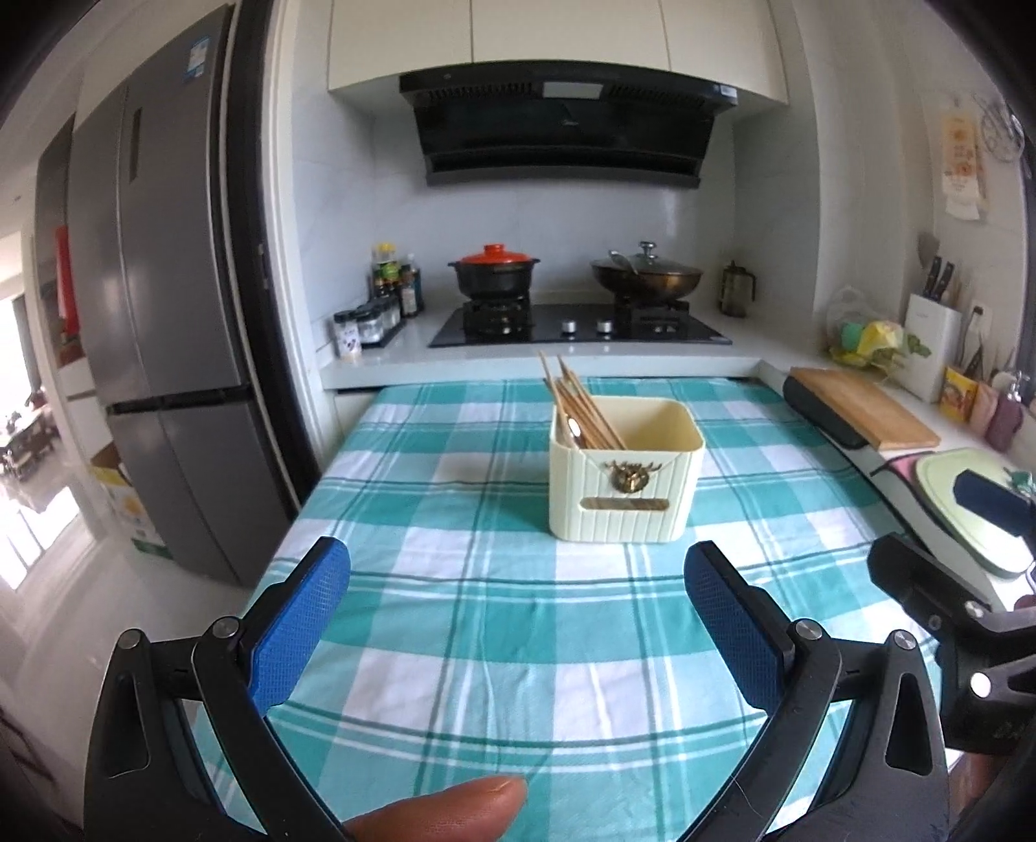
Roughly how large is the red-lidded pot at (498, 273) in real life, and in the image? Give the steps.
Physical span ≈ 20.0 cm
Opposite edges: (456, 273), (532, 270)
Apparent span = √((532 - 456)² + (273 - 270)²) = 76 px
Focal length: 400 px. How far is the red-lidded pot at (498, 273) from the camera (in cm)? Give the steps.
Depth = focal length × physical span / apparent span = 400 × 20.0 / 76 = 105.3 cm
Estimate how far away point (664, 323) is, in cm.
99.2
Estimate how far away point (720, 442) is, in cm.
60.4
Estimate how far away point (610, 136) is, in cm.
92.2
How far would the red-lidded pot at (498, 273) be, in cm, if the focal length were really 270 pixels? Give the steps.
Depth = focal length × physical span / apparent span = 270 × 20.0 / 76 = 71.1 cm
